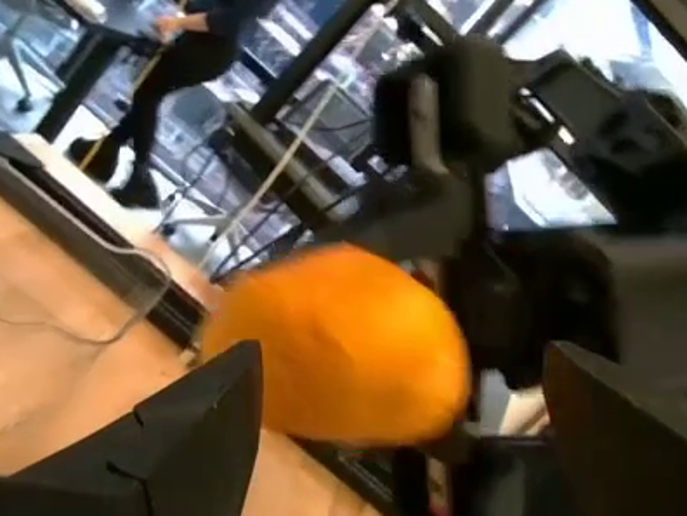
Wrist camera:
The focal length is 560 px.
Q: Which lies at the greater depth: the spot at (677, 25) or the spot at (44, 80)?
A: the spot at (44, 80)
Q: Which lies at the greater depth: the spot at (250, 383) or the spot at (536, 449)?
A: the spot at (536, 449)
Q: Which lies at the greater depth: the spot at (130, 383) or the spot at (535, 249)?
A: the spot at (130, 383)
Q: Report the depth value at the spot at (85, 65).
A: 79.9 in
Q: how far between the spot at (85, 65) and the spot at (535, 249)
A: 86.6 in
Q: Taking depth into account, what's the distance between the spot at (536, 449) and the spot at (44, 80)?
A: 138.0 in
